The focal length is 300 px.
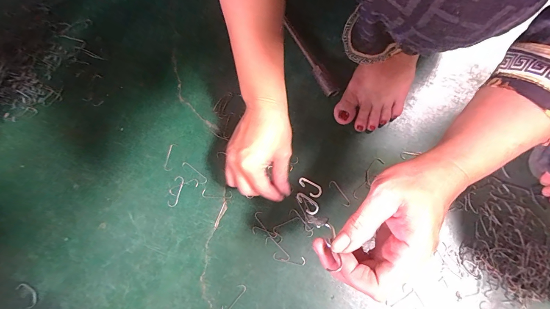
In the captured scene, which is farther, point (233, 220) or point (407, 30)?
point (233, 220)

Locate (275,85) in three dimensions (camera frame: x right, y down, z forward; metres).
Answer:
(0.001, -0.075, 0.320)

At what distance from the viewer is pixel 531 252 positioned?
400 mm

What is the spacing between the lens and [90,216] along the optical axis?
1.355 ft

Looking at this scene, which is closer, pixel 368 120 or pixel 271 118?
pixel 271 118

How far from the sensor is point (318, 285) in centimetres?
39.8

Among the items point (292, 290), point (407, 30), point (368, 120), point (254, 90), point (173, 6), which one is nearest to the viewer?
point (407, 30)

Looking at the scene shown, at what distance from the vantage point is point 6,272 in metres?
0.394

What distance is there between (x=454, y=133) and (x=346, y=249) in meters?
0.130

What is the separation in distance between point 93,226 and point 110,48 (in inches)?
10.64

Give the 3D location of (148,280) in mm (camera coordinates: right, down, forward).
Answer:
(-170, 170, 398)

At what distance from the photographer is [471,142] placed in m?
0.225

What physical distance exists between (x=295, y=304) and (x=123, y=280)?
9.20 inches

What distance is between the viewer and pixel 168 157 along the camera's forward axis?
1.410ft

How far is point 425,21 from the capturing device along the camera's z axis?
190 millimetres

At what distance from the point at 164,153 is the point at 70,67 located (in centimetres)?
20.5

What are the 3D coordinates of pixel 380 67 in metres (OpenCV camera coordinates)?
(0.152, -0.126, 0.427)

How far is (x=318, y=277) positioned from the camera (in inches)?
15.73

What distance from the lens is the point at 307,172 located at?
16.87 inches

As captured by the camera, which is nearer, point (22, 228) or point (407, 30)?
point (407, 30)

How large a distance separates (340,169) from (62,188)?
1.305ft

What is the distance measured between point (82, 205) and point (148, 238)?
10.7 centimetres

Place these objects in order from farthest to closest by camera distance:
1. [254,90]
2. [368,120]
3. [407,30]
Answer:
[368,120] → [254,90] → [407,30]
